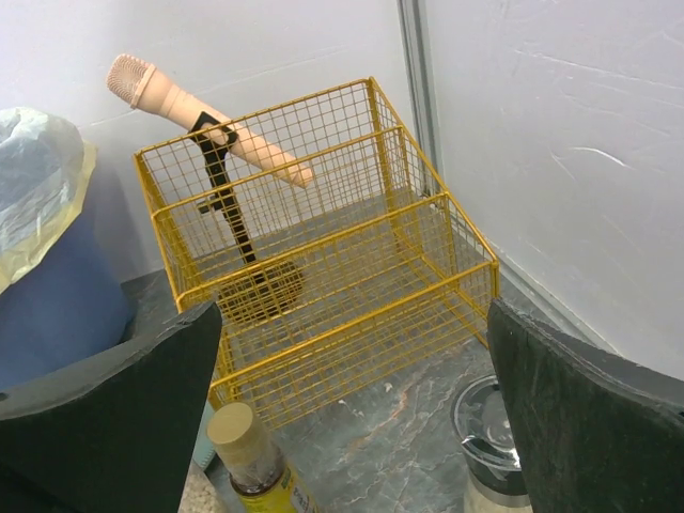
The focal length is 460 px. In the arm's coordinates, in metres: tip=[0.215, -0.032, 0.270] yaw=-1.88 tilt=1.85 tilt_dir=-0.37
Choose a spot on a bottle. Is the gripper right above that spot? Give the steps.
Bottle: pixel (271, 492)
Where the gripper would land: below the picture
Offset right in the picture ≈ -0.087 m
Offset up in the picture ≈ 0.038 m
Picture right, in the arm's axes = (cos(yaw), sin(yaw)) = (cos(-1.88), sin(-1.88)) = (-0.304, -0.953)
Picture up, in the arm's axes = (-sin(yaw), cos(yaw)) = (0.953, -0.304)
Move = offset right × picture right + offset up × picture up = -0.087 × (-0.304, -0.953) + 0.038 × (0.953, -0.304) = (0.063, 0.071) m
New position = tip + move = (0.215, -0.032) + (0.063, 0.071) = (0.278, 0.039) m
Distance to move = √(0.063² + 0.071²) = 0.095 m
Lined up (within 0.02 m)? 0.095 ≥ 0.02, so no
